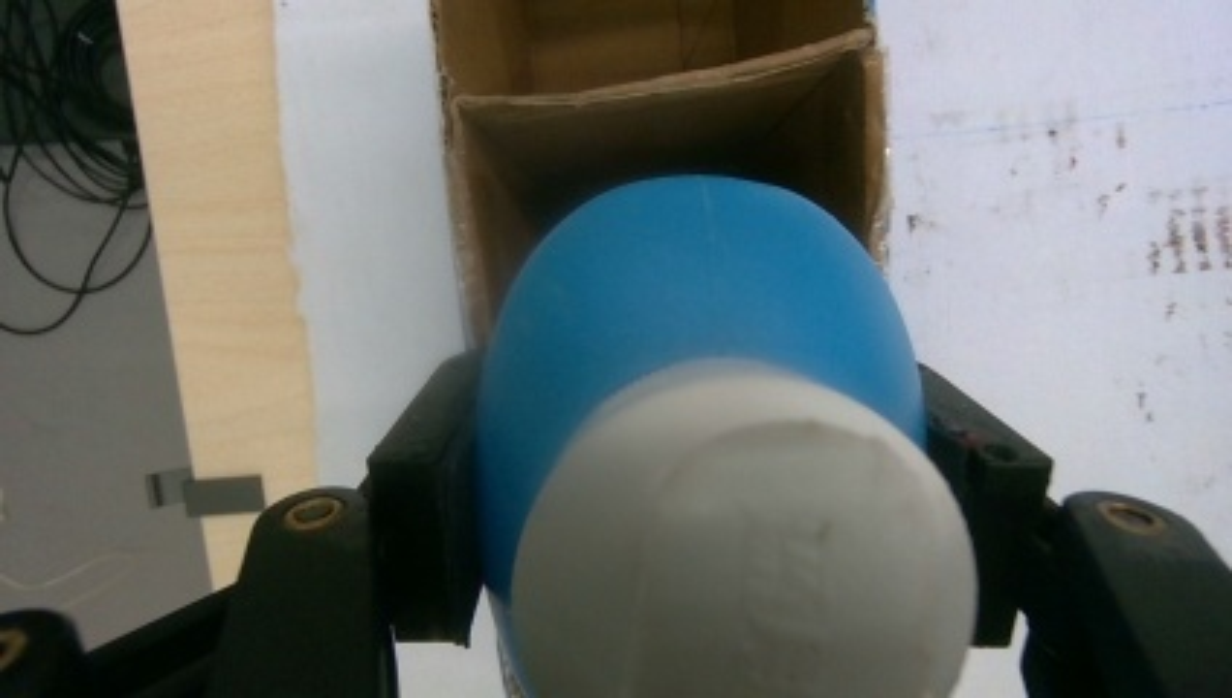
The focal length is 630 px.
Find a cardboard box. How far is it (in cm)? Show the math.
Pixel: (608, 109)
Opposite edges: (447, 172), (881, 134)
Size in pixels = √((881 − 447)² + (172 − 134)²) = 436 px
True size ≈ 9.8 cm
Depth = focal length × true size / size in pixels = 630 × 9.8 / 436 = 14.2 cm
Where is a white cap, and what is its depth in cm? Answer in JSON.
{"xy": [745, 565], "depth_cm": 5.1}
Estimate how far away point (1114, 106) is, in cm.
29.6
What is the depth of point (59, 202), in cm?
105.7
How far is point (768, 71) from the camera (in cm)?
13.6
